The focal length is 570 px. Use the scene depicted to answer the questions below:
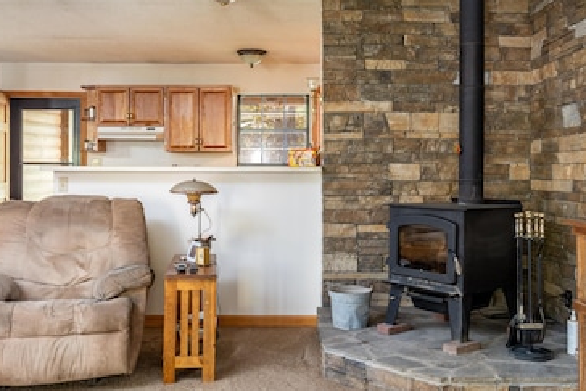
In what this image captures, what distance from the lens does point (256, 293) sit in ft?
14.5

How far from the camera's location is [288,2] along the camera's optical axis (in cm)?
425

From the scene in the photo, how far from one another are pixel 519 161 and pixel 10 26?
14.3 feet

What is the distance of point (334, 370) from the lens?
10.5 feet

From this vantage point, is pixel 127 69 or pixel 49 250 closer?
pixel 49 250

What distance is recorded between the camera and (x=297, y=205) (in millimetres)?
4328

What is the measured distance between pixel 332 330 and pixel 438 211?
100cm

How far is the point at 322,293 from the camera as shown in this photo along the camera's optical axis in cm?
412

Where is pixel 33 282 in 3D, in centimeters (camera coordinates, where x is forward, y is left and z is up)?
(353, 156, -52)

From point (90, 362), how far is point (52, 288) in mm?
719

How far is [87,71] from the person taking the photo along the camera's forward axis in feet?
22.4

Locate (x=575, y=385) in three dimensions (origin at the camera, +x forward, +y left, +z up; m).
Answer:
(2.72, -1.35, -0.90)

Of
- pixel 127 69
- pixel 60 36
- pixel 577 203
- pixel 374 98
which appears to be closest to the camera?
pixel 577 203

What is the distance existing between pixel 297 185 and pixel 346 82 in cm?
86

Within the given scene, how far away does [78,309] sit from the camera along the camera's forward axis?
3.00 m

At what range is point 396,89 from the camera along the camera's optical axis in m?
3.98

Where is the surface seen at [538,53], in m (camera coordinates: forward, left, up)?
(3.79, -1.66, 0.96)

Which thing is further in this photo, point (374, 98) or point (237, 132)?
point (237, 132)

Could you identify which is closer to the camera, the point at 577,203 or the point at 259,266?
the point at 577,203

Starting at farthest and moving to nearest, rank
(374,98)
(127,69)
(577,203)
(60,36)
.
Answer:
(127,69) → (60,36) → (374,98) → (577,203)

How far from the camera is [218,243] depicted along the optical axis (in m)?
4.39

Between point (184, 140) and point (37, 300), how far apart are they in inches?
136

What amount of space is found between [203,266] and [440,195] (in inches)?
67.4
